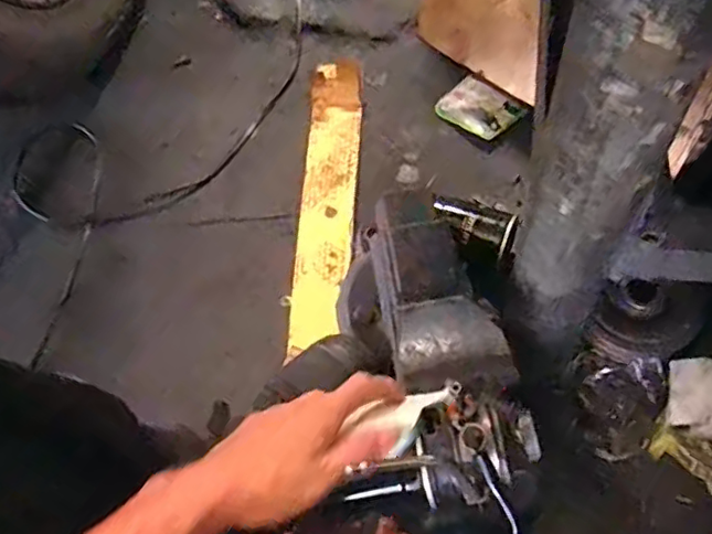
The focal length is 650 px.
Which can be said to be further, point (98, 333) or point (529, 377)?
point (98, 333)

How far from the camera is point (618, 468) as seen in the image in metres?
0.710

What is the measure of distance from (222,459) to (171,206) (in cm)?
58.9

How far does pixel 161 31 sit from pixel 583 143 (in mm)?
925

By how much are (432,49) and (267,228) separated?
15.22 inches

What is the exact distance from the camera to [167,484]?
43.2 centimetres

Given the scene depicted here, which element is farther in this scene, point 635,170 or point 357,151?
point 357,151

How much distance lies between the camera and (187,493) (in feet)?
1.377

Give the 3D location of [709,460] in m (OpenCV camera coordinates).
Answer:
(0.379, 0.208, 0.675)

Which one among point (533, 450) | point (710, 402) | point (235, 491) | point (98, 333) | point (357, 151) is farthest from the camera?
point (357, 151)

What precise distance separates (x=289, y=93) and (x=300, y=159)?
0.465 ft

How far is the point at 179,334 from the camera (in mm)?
859

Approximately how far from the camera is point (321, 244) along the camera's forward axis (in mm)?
883

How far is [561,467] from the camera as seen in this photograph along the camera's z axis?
730 millimetres

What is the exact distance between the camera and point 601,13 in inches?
13.97

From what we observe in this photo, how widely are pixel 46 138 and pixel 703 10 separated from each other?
0.979 meters

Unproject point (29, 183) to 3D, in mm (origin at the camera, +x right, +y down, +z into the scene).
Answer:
(-505, -129, 1050)

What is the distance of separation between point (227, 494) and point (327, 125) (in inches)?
26.86

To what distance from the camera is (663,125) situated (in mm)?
399

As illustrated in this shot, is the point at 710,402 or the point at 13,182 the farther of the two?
the point at 13,182

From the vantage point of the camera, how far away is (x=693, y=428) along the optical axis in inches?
26.75

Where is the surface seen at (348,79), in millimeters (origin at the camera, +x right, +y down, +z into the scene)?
(-12, -293, 1023)

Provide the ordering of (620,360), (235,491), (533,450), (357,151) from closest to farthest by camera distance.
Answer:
(235,491) → (533,450) → (620,360) → (357,151)
